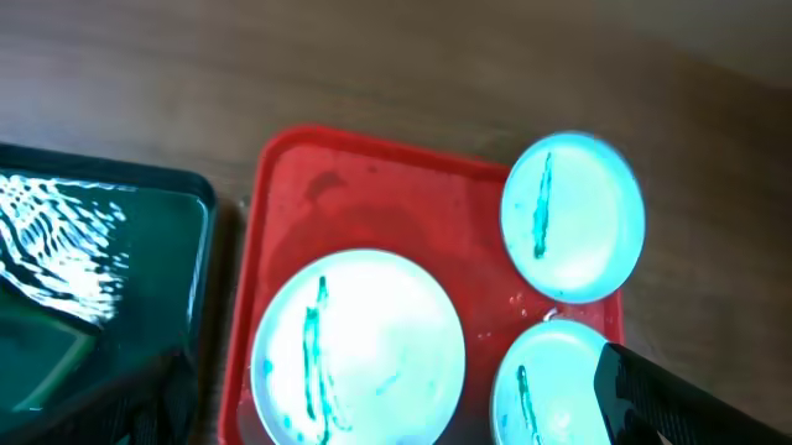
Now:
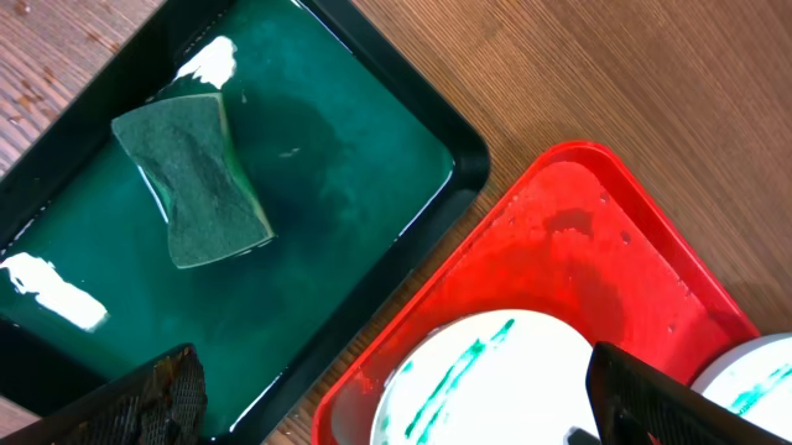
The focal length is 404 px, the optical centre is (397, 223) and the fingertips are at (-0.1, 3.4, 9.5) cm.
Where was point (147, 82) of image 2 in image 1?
out of view
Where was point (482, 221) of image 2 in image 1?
[250, 225]
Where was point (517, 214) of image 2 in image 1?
[280, 203]
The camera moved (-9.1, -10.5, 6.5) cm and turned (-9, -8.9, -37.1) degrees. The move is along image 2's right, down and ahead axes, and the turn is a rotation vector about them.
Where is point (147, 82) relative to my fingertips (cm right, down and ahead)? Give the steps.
Match in image 1: out of view, so can't triangulate
Estimated depth: about 21.8 cm
Right of the camera: about -13.7 cm
Down from the camera: about -7.8 cm
From the fingertips = (right, down, depth) - fingertips = (-13.7, -7.8, 21.8) - (-0.1, 3.4, 9.5) = (-13.6, -11.2, 12.3) cm
Between the fingers? no
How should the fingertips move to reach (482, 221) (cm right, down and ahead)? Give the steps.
Match in image 1: (250, 225)
Lens distortion: small
With the camera's turn undone = (250, 225) rotated by (9, 8.9, 37.1) degrees = (358, 97)
Shift in x = 358 - 482 = -124 px
Pixels from centre = 358 - 397 = -39 px
Depth = (focal length * move right - pixels from centre * move ahead) / shift = (404 * (-9.1) - (-39) * 6.5) / (-124) = (-3676.4 - (-253.5)) / (-124) = -3422.9 / (-124) = 27.6 cm
Right of the camera = (x - centre x) * depth / focal length = (482 - 397) * 27.6 / 404 = 5.8 cm
Down from the camera = (y - centre y) * depth / focal length = (221 - 223) * 27.6 / 404 = -0.1 cm
From the fingertips = (right, down, depth) - fingertips = (5.8, -0.1, 27.6) - (-0.1, 3.4, 9.5) = (5.9, -3.5, 18.1) cm
Between the fingers? no
